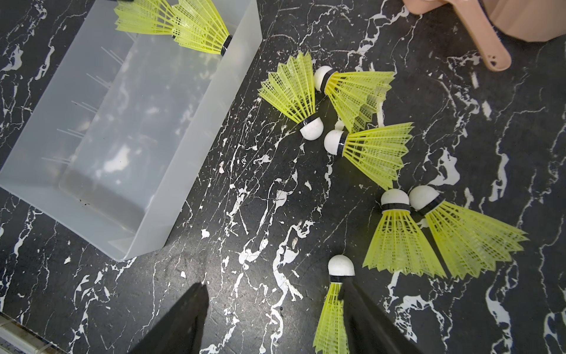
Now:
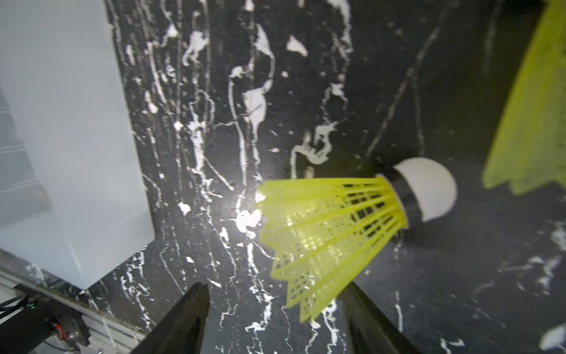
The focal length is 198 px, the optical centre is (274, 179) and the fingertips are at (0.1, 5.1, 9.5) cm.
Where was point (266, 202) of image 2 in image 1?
[265, 249]
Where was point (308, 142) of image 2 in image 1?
[299, 225]
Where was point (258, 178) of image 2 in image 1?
[266, 233]
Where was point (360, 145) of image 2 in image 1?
[321, 236]
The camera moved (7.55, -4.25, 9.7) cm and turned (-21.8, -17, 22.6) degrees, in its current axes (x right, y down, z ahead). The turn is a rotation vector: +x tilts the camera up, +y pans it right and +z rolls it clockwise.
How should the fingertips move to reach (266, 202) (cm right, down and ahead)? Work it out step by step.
Same point in image 1: (265, 249)
Lens distortion: small
With the camera's turn undone = (265, 249) rotated by (21.8, 17, -22.6) degrees = (336, 160)
Shift in x = 336 - 266 = 70 px
Pixels from centre = 336 - 274 = 62 px
Depth = (focal length * move right - pixels from centre * move ahead) / shift = (198 * 7.55 - 62 * 9.7) / 70 = (1494.9 - 601.4) / 70 = 893.5 / 70 = 12.8 cm
Right of the camera = (x - centre x) * depth / focal length = (266 - 274) * 12.8 / 198 = -0.5 cm
Down from the camera = (y - centre y) * depth / focal length = (202 - 179) * 12.8 / 198 = 1.5 cm
From the fingertips = (right, down, depth) - fingertips = (-0.5, 1.5, 12.8) - (0.1, 5.1, 9.5) = (-0.6, -3.6, 3.3) cm
Between the fingers? no
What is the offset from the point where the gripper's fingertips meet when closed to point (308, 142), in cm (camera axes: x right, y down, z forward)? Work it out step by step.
Same point in image 1: (299, 225)
Lens distortion: small
With the camera's turn undone = (299, 225) rotated by (21.8, 17, -22.6) degrees = (364, 124)
Shift in x = 364 - 308 = 56 px
Pixels from centre = 364 - 274 = 90 px
Depth = (focal length * move right - pixels from centre * move ahead) / shift = (198 * 7.55 - 90 * 9.7) / 56 = (1494.9 - 873) / 56 = 621.9 / 56 = 11.1 cm
Right of the camera ~ 1.9 cm
Down from the camera ~ -1.9 cm
From the fingertips = (right, down, depth) - fingertips = (1.9, -1.9, 11.1) - (0.1, 5.1, 9.5) = (1.8, -7.0, 1.6) cm
Between the fingers? no
